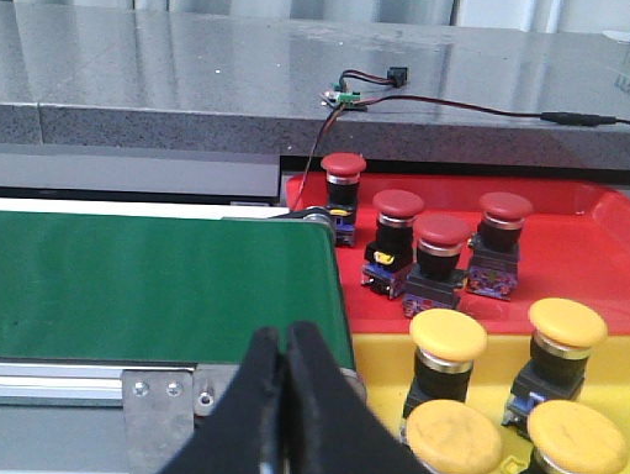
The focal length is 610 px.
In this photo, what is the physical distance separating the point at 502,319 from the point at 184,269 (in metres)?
0.239

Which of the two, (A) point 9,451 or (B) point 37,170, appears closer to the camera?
(A) point 9,451

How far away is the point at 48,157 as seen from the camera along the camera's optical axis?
1.872 ft

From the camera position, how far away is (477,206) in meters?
0.618

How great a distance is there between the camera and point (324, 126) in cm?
55.6

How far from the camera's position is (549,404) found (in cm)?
27.3

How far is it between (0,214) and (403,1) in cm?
91.3

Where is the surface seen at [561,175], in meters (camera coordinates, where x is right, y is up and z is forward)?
(0.245, 0.061, 0.622)

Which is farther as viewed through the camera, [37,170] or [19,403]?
[37,170]

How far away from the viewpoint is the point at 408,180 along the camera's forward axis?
0.602 meters

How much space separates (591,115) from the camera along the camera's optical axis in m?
0.587

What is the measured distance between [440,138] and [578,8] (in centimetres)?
73.8

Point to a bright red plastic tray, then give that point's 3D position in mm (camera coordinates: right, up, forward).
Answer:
(617,251), at (270, -12, 568)

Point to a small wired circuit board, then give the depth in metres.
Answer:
(343,96), 0.578 metres

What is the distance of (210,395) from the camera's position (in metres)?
0.286

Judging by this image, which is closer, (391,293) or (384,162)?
(391,293)

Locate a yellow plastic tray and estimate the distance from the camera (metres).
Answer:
(629, 377), 0.403 metres

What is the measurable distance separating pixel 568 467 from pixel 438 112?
0.408 metres

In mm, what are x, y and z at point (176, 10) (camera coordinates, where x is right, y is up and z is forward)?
(-240, 394, 1031)

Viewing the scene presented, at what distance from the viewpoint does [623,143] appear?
588 millimetres
